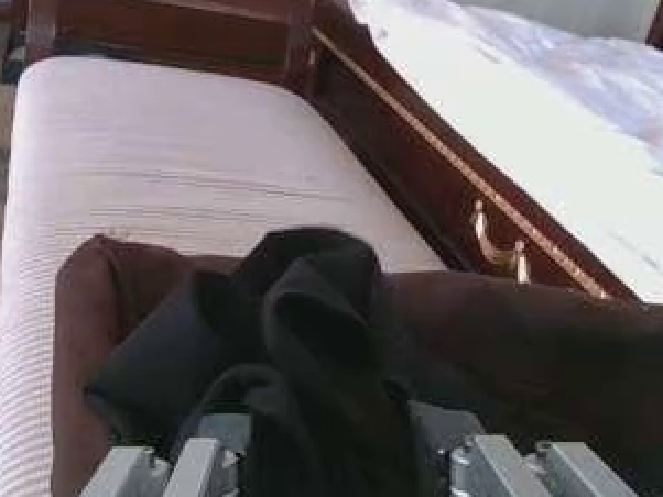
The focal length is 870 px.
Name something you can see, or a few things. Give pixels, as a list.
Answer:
- cloth (298, 330)

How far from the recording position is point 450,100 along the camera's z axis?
1089mm

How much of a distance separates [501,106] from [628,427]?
60.0cm

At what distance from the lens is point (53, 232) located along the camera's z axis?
84.7 centimetres

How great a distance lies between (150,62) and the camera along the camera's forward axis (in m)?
2.825

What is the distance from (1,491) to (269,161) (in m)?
0.676

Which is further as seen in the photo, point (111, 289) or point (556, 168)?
point (556, 168)

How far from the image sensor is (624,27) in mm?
3968

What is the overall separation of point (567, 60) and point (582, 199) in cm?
58.1

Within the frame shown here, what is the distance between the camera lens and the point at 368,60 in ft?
4.635

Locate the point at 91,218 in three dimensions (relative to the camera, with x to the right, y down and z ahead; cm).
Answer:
(-24.6, -3.0, 88.2)

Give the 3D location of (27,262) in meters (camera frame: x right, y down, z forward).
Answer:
(-0.283, 0.013, 0.797)

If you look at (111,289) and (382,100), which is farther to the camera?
(382,100)

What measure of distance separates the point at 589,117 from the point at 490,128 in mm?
127

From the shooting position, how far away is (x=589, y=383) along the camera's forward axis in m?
0.410

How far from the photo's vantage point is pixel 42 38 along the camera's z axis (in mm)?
1387

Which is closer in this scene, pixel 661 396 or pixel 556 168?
pixel 661 396

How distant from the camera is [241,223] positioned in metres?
0.948
